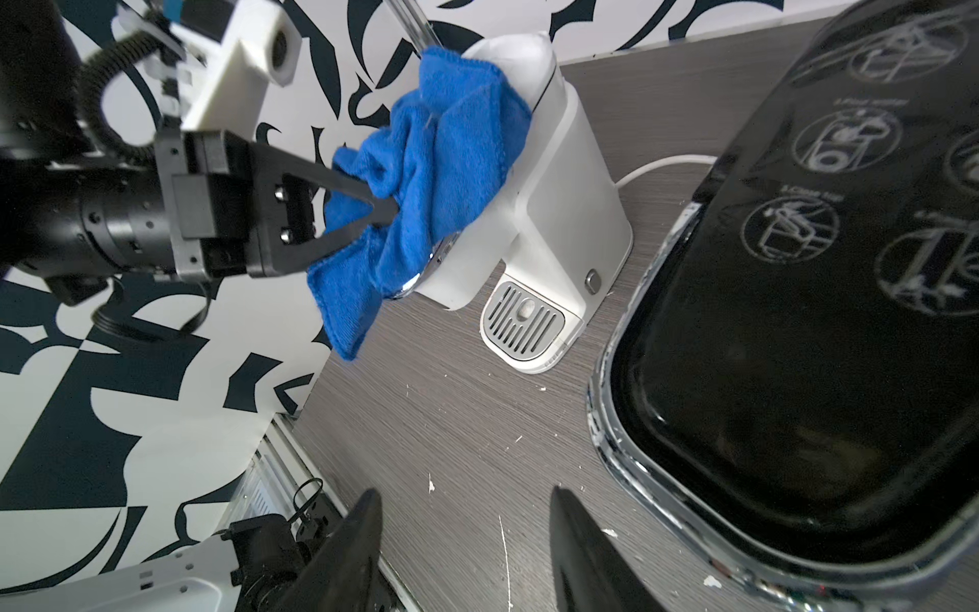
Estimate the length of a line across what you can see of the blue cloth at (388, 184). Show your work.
Actual size ~ 8.0 cm
Opposite edges: (345, 147), (446, 235)
Size in the image = sqrt((446 - 345)**2 + (235 - 147)**2) = 134 px
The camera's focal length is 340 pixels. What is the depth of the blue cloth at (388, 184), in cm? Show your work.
Depth = focal length * actual size / size in the image = 340 * 8.0 / 134 = 20.3 cm
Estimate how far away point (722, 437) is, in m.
0.101
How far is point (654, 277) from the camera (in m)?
0.126
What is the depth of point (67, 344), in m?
0.442
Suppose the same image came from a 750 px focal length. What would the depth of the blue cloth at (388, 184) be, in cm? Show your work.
Depth = focal length * actual size / size in the image = 750 * 8.0 / 134 = 44.8 cm
